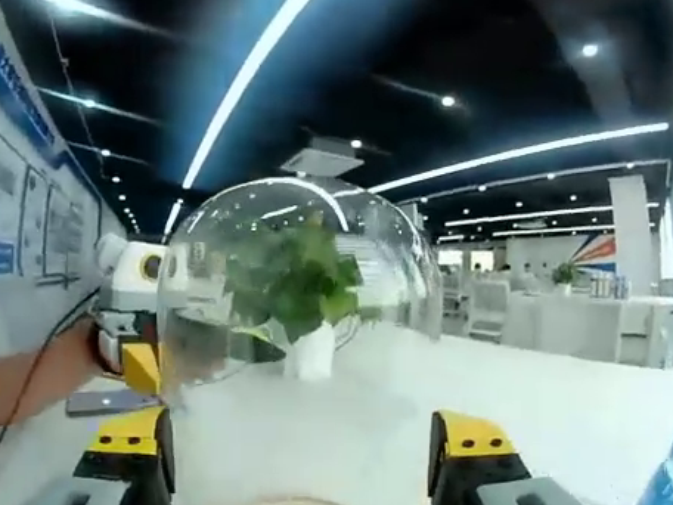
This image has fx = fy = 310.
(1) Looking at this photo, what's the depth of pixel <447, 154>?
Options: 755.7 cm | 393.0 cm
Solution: 393.0 cm
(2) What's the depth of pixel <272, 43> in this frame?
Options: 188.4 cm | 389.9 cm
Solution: 188.4 cm
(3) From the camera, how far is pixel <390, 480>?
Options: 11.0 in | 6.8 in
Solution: 11.0 in
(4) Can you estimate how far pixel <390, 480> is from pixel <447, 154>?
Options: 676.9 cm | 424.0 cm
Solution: 424.0 cm
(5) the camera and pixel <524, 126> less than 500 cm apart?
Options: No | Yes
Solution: Yes
